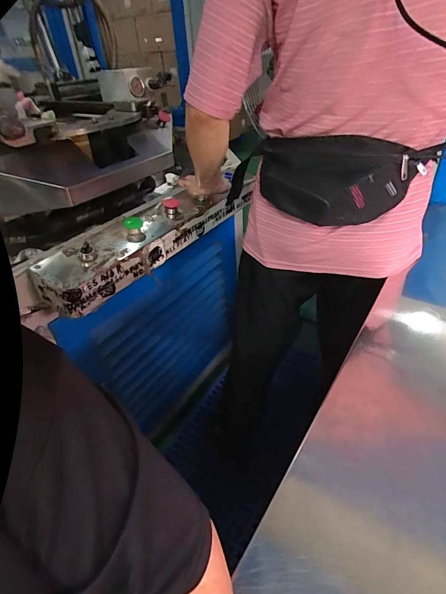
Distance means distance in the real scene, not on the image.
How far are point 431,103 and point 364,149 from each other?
4.11 inches

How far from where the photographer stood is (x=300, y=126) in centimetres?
55.3

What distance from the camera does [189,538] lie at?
24.8cm

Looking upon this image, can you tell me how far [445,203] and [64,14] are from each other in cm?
154.6

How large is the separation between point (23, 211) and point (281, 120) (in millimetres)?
556

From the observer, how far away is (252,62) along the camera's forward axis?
52.5cm

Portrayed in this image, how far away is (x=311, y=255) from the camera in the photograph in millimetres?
665

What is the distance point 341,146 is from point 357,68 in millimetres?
105

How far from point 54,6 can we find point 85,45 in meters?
0.17

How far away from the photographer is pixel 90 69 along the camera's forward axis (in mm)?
1341

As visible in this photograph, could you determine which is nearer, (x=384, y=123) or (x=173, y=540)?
(x=173, y=540)

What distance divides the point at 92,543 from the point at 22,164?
68.3cm

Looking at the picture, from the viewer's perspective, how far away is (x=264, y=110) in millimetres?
616

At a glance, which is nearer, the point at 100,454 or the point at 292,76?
the point at 100,454

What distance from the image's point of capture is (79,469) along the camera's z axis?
19.5cm

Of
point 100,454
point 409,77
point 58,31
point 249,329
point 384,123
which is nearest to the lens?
point 100,454

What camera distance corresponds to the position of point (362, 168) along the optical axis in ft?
1.70

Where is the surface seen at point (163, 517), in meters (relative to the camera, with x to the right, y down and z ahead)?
(-0.042, 0.156, 0.237)

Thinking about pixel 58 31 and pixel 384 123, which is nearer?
pixel 384 123

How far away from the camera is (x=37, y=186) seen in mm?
671

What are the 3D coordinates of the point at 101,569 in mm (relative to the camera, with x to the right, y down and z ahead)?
(-74, 165, 203)

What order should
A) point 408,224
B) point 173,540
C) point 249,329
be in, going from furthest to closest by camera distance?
point 249,329
point 408,224
point 173,540

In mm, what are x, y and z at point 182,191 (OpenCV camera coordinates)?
(-104, -269, 858)
